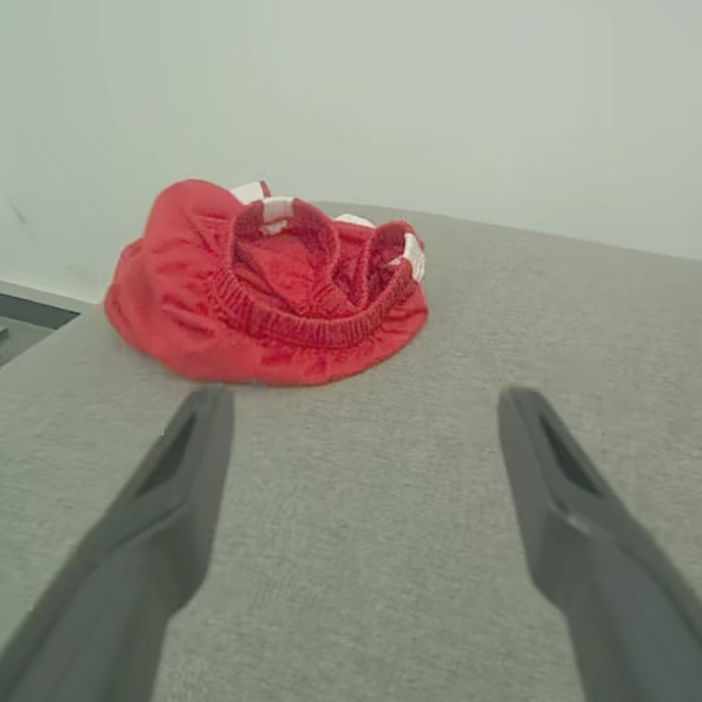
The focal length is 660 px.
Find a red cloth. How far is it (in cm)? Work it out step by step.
Pixel: (263, 294)
Edges: (118, 264), (421, 324)
Apparent span = √((421 - 118)² + (324 - 264)²) = 309 px
Actual span ≈ 16.9 cm
Distance = focal length × actual span / apparent span = 660 × 16.9 / 309 = 36.1 cm
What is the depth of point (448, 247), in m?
0.486
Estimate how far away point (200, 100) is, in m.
0.760
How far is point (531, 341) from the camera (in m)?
0.359
